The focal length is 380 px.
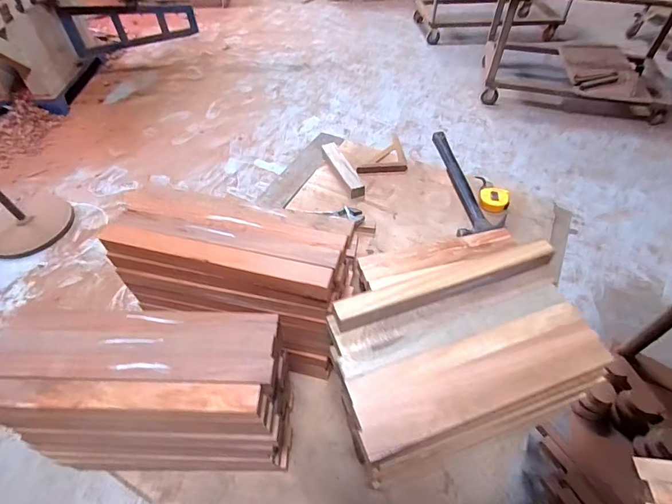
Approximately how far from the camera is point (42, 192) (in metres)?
2.049

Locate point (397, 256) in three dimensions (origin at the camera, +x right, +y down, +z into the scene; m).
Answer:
(0.124, 0.010, 0.773)

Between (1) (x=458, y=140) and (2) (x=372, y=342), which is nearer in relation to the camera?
(2) (x=372, y=342)

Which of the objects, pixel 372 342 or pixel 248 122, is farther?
pixel 248 122

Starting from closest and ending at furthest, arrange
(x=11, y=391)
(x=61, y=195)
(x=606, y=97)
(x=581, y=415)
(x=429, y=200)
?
(x=11, y=391) → (x=429, y=200) → (x=581, y=415) → (x=61, y=195) → (x=606, y=97)

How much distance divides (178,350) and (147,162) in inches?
83.21

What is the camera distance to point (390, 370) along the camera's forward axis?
1.525ft

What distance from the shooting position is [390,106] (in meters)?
2.594

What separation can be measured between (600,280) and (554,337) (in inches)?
56.40

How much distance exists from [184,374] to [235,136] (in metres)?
2.191

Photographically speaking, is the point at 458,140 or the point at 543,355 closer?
the point at 543,355

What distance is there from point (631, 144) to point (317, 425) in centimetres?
257.4

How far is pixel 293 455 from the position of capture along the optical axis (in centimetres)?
62.1

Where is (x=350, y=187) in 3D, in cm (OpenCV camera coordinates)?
(3.7, -16.4, 97.4)

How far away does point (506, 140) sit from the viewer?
2.321 meters

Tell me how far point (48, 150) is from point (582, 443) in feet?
9.802

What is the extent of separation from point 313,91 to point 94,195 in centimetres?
156.3

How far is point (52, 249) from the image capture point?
1820 millimetres

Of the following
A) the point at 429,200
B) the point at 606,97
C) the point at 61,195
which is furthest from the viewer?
the point at 606,97

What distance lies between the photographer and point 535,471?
1.232 meters

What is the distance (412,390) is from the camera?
44.8 cm

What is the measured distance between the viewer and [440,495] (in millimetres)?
590

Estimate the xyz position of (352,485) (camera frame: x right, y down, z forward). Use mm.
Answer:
(26, 356, 585)
